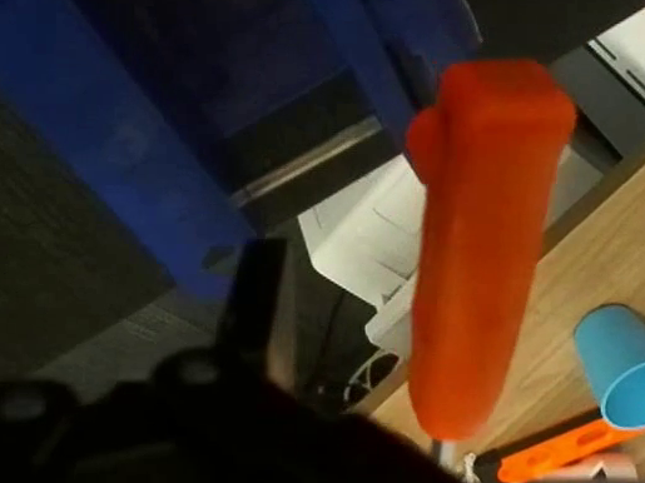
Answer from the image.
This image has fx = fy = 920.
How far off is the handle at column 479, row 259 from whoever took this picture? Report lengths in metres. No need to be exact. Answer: ~0.15 m
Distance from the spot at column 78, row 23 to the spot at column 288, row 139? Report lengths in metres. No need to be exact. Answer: ~0.13 m
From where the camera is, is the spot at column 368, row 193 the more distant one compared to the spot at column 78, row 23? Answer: Yes
